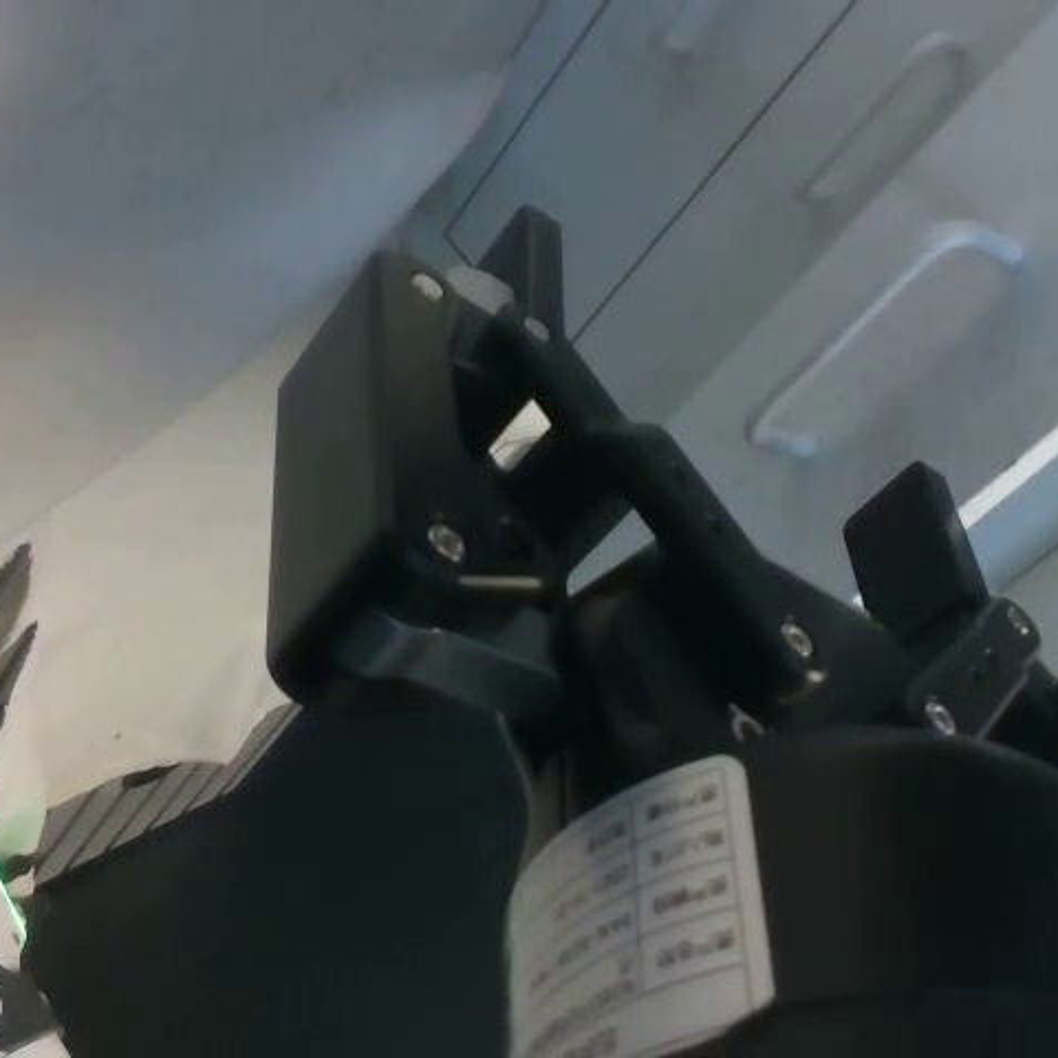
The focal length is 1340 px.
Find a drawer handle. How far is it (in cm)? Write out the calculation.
Pixel: (940, 54)
Opposite edges: (832, 201), (959, 44)
Size in pixels = √((959 − 832)² + (201 − 44)²) = 202 px
Actual size ≈ 6.4 cm
Distance = focal length × actual size / size in pixels = 1340 × 6.4 / 202 = 42.5 cm
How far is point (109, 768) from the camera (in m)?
0.920
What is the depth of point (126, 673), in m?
0.797
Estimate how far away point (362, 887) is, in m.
1.199
